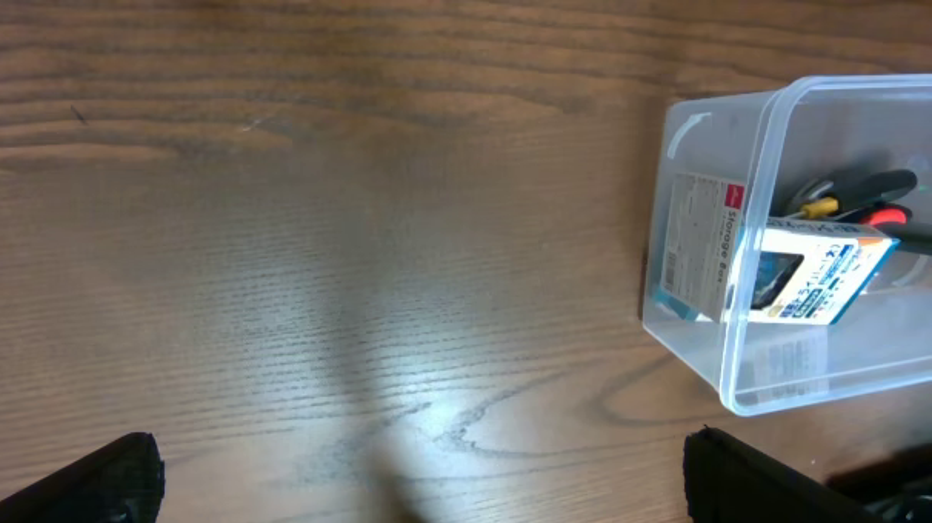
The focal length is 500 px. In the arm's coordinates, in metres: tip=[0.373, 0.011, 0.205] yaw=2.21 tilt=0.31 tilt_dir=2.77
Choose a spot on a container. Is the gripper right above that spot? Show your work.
Container: pixel (845, 125)
Spot straight below the gripper: (345, 232)
Offset right in the picture: about 0.360 m
Offset up in the picture: about 0.065 m
Picture right, in the arm's axes = (cos(yaw), sin(yaw)) = (cos(2.21), sin(2.21)) = (-0.597, 0.803)
Picture up, in the arm's axes = (-sin(yaw), cos(yaw)) = (-0.803, -0.597)
Move = offset right * picture right + offset up * picture up = 0.360 * (-0.597, 0.803) + 0.065 * (-0.803, -0.597) = (-0.267, 0.250) m
Goal = tip + move = (0.373, 0.011) + (-0.267, 0.250) = (0.106, 0.261) m
Length of the move = sqrt((-0.267)^2 + 0.250^2) = 0.366 m
Lined up (within 0.02 m)? 0.366 >= 0.02, so no
